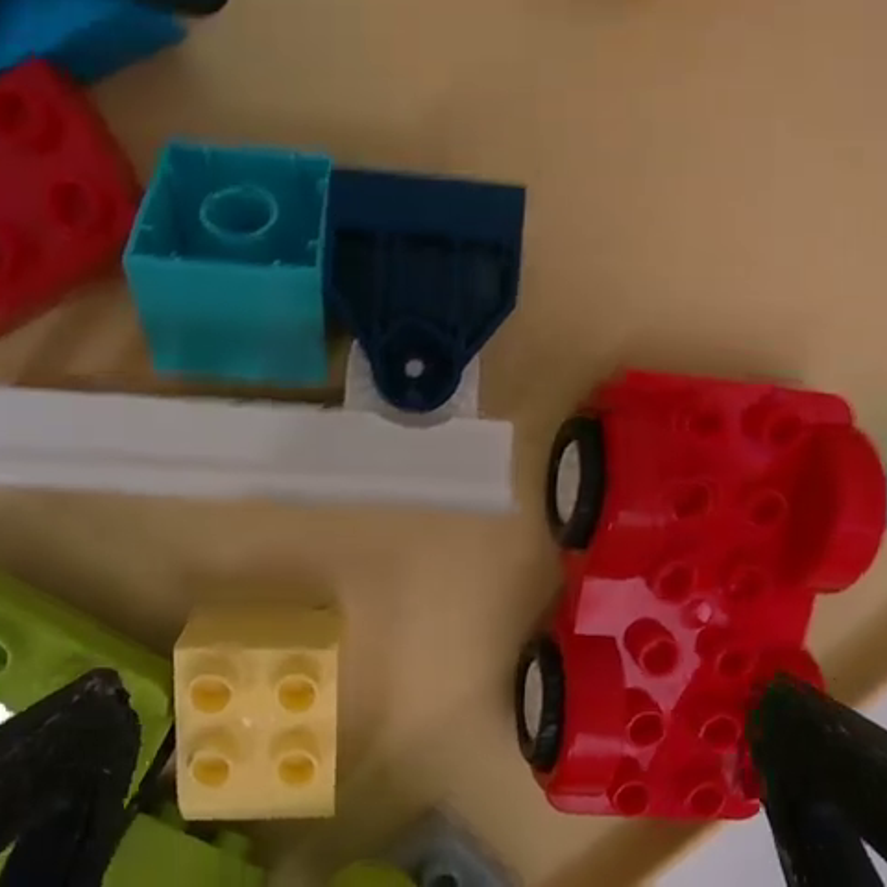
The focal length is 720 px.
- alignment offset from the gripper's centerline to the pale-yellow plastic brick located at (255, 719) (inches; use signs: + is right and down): -1.4, 1.6
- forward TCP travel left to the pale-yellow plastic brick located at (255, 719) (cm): 3.6
